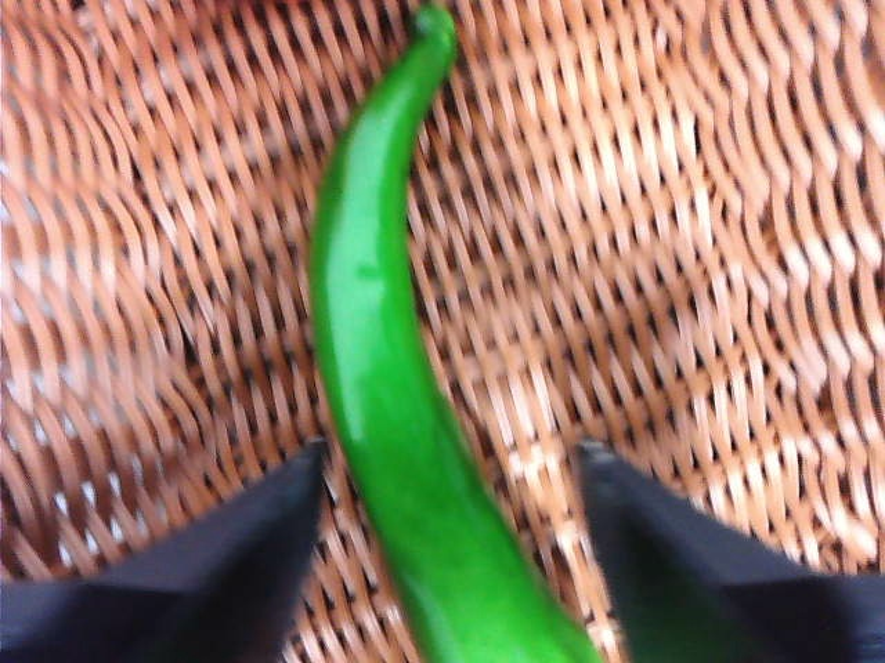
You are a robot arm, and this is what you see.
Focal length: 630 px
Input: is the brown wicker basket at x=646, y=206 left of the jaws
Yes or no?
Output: No.
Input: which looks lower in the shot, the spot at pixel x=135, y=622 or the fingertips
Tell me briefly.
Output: The spot at pixel x=135, y=622 is lower in the shot.
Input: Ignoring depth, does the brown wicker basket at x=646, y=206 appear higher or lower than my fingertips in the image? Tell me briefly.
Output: In the image, the brown wicker basket at x=646, y=206 appears higher than the fingertips.
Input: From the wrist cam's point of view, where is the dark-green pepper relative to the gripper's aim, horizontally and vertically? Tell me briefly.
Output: 0.5 cm right and 1.7 cm down.
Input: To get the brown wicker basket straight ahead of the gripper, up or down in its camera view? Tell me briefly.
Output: Looks like up.
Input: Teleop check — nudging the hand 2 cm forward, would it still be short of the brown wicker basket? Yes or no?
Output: Yes.
